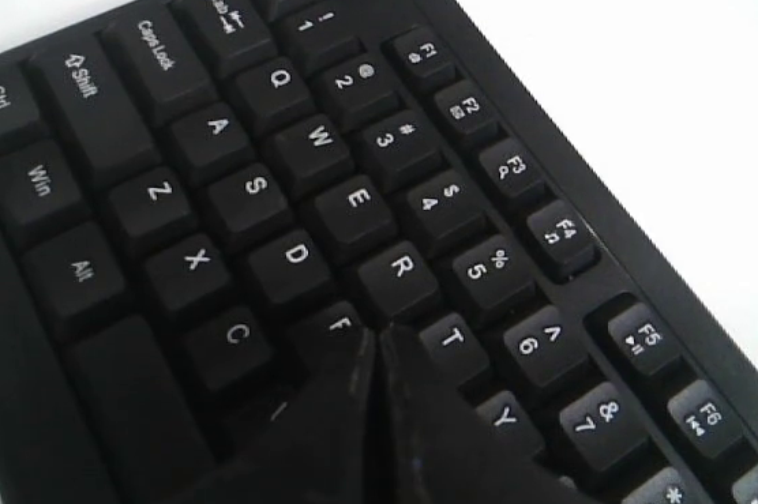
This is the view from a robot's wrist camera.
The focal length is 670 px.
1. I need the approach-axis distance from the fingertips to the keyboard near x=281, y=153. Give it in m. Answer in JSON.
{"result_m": 0.051}
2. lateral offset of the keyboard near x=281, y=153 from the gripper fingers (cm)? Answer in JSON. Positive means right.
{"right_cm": -2.1}
